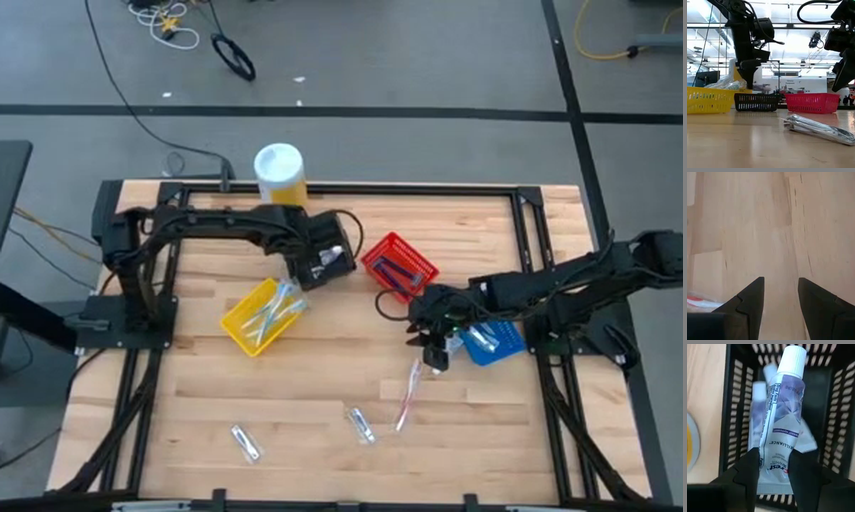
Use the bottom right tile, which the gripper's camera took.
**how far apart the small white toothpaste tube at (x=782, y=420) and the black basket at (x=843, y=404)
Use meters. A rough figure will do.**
0.07 meters

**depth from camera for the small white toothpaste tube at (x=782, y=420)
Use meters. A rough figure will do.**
0.11 meters

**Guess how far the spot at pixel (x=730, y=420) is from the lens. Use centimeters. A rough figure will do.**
15 centimeters

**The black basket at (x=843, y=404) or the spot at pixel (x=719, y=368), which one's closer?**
the black basket at (x=843, y=404)

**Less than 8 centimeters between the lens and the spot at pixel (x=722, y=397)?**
no

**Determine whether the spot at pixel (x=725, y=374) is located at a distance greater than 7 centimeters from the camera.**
yes

